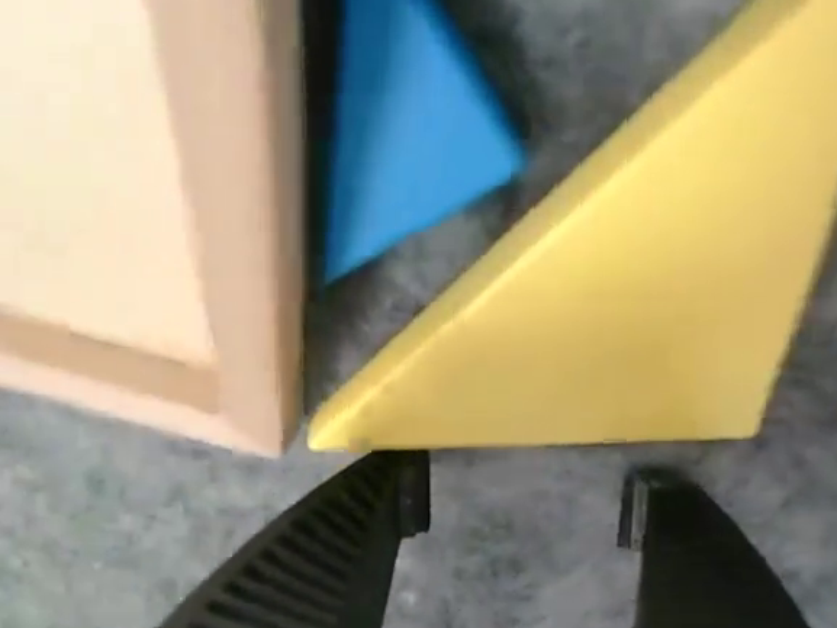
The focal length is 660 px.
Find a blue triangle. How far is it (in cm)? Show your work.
Pixel: (393, 131)
Edges: (331, 139), (518, 146)
Size in pixels = √((518 − 331)² + (146 − 139)²) = 187 px
Physical size ≈ 2.7 cm
Distance from the camera = focal length × physical size / size in pixels = 660 × 2.7 / 187 = 9.5 cm
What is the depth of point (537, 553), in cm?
14.2
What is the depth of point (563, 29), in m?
0.086
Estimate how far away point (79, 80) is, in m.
0.098
